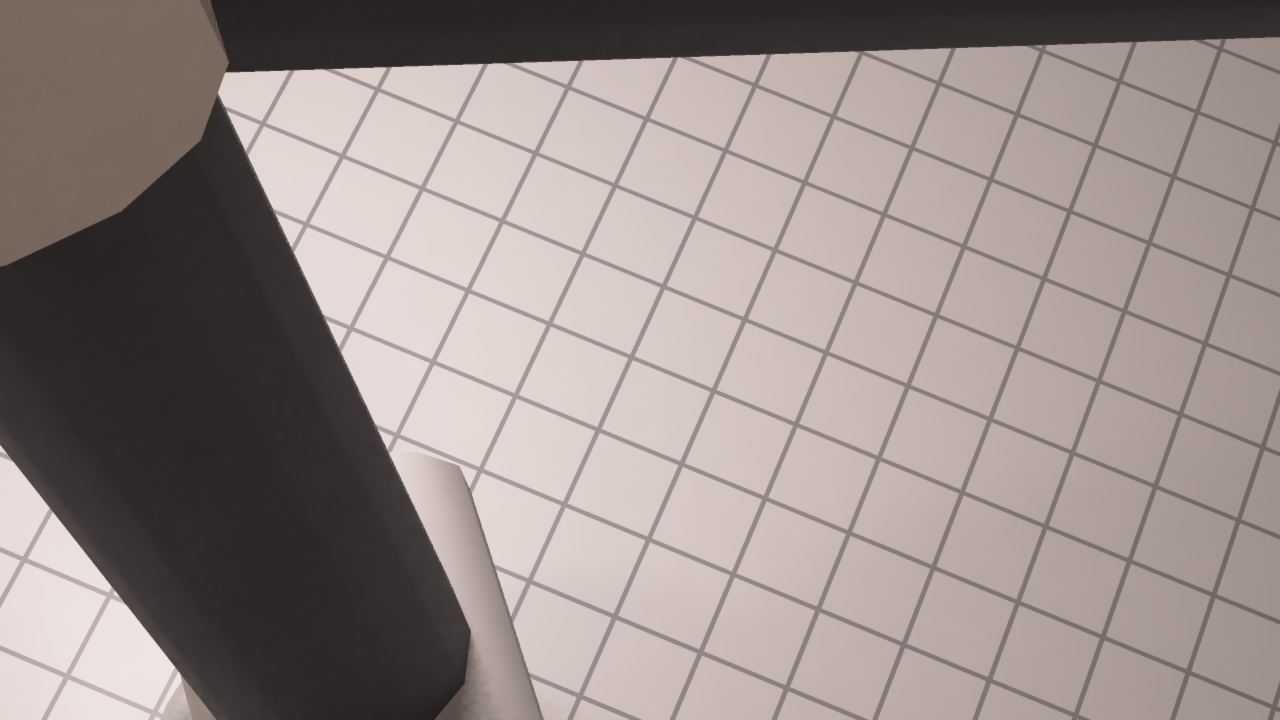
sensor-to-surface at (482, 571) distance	0.964 meters
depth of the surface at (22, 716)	1.081 meters
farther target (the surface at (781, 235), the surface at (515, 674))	The surface at (781, 235)
